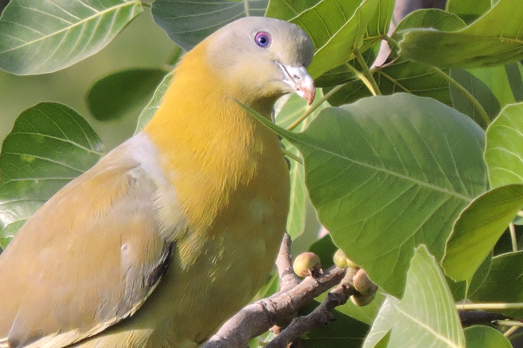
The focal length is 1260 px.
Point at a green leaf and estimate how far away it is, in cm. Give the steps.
Location: (390, 177)
Edges: (335, 243), (446, 107)
Apparent span = sqrt((446 - 335)^2 + (243 - 107)^2) = 176 px
Physical span: about 7.8 cm
Distance = focal length * physical span / apparent span = 1260 * 7.8 / 176 = 55.8 cm
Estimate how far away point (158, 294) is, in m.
0.75
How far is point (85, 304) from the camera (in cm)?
76.0
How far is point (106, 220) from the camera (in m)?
0.77
